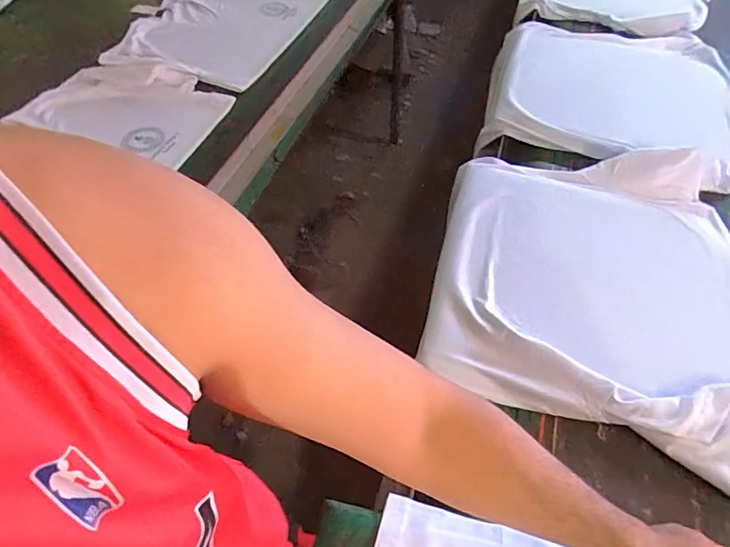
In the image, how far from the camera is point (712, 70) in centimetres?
106.9

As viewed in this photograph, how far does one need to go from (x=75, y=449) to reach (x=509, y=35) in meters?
1.219

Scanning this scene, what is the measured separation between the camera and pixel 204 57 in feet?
3.517

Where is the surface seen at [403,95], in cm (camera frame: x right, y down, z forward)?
(18.7, -83.2, 231.2)

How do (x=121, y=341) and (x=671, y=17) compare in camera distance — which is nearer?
(x=121, y=341)

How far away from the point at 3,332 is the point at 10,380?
0.055ft

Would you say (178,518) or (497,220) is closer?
(178,518)

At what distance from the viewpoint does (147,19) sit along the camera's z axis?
1142 millimetres

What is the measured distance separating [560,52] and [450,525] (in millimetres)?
1017

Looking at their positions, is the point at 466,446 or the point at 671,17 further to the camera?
the point at 671,17

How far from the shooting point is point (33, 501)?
0.187 meters

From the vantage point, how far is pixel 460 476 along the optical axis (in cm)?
38.2

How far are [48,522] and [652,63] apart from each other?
4.176 ft

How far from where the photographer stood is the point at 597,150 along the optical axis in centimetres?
88.3

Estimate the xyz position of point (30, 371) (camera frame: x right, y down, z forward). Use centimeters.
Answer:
(-11.7, 3.4, 18.4)

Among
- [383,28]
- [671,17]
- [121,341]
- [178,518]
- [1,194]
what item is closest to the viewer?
[1,194]

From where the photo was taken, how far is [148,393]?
0.222 metres

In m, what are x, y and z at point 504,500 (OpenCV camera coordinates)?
(0.111, 0.179, 0.389)

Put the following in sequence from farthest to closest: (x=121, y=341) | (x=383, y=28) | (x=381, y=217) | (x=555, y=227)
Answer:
(x=383, y=28)
(x=381, y=217)
(x=555, y=227)
(x=121, y=341)

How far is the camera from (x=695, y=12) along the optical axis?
1224 mm

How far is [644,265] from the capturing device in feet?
2.334

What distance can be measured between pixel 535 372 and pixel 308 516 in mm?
336
